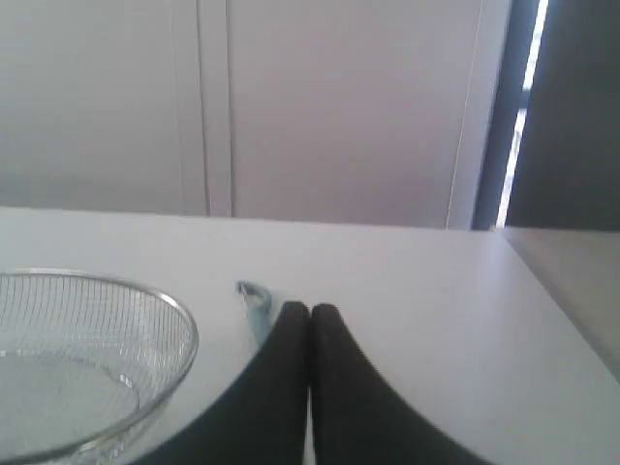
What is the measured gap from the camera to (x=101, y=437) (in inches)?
11.38

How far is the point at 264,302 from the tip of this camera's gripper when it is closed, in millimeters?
423

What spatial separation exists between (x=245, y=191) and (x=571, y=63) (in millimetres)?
636

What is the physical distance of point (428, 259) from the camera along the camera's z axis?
0.650 m

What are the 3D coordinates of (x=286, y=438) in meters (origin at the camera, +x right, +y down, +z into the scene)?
(-0.003, 0.030, 0.064)

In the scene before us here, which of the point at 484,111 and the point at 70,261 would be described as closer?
the point at 70,261

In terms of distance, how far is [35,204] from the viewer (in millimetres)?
982

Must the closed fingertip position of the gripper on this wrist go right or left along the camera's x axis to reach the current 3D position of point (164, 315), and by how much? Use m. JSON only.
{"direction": "left", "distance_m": 0.131}

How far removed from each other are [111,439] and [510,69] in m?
0.836

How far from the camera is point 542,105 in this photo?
87.5cm

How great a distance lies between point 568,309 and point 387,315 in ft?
0.688

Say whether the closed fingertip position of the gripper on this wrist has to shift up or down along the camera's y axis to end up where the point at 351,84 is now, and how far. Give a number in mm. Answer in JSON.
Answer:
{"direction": "up", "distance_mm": 263}

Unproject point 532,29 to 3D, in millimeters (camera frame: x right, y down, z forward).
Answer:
(386, -314, 836)

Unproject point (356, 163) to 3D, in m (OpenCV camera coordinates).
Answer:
(0.090, -0.092, 0.923)

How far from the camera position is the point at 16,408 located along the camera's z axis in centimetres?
38.4

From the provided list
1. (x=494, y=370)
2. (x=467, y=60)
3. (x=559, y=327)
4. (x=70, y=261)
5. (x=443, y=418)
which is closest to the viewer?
(x=443, y=418)

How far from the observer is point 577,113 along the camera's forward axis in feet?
2.858

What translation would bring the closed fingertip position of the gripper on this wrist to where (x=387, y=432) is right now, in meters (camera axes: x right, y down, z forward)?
(0.011, -0.001, -0.054)

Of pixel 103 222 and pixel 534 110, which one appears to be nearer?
pixel 103 222

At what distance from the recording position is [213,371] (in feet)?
1.417

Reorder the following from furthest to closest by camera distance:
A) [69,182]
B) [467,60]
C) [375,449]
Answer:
[69,182] → [467,60] → [375,449]

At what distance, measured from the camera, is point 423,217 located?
95.3 centimetres

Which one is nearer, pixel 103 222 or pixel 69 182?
pixel 103 222

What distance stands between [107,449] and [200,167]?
68.6cm

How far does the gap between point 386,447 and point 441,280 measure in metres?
0.557

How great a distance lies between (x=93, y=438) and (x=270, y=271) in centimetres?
33.2

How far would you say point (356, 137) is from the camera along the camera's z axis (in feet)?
2.975
